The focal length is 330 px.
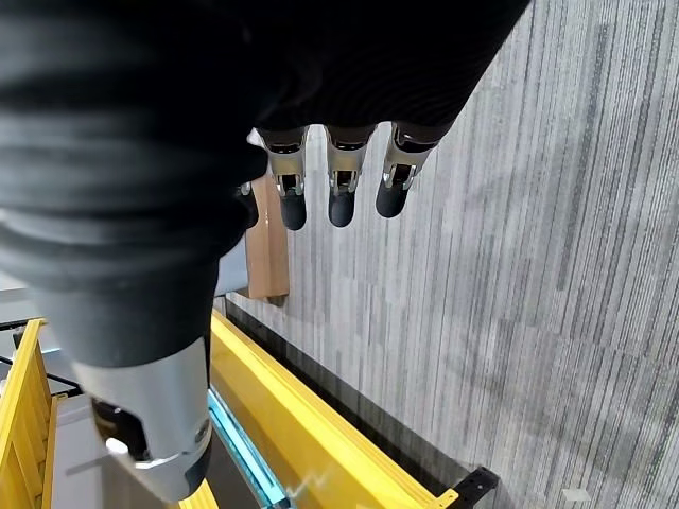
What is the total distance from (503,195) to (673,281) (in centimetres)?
21.7

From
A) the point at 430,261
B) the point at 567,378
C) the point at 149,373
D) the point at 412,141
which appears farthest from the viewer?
the point at 430,261

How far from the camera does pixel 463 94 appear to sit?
81mm

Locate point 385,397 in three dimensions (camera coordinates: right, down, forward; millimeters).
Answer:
(146, 297, 786)

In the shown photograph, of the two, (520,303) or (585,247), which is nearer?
(585,247)

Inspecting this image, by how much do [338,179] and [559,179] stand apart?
16.59 inches

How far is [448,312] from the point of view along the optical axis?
2.005 feet

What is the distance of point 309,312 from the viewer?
3.251ft

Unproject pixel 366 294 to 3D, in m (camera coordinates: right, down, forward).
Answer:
(0.101, 0.055, 0.780)

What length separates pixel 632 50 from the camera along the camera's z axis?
360mm

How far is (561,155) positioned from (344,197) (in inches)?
16.19

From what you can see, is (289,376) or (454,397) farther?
(289,376)

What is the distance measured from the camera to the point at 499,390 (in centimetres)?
55.7

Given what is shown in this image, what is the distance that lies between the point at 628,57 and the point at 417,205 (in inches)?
12.87

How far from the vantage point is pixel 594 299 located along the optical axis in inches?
17.10

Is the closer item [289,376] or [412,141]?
[412,141]

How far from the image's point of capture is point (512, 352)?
529 millimetres

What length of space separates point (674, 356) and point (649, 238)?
14.0cm

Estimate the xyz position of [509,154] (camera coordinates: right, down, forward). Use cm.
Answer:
(26.7, -16.7, 48.1)

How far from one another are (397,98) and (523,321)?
1.746ft

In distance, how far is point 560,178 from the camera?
43.9cm

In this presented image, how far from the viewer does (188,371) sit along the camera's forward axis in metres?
0.07

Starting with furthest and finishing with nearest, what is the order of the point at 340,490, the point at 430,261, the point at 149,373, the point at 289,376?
the point at 289,376, the point at 340,490, the point at 430,261, the point at 149,373
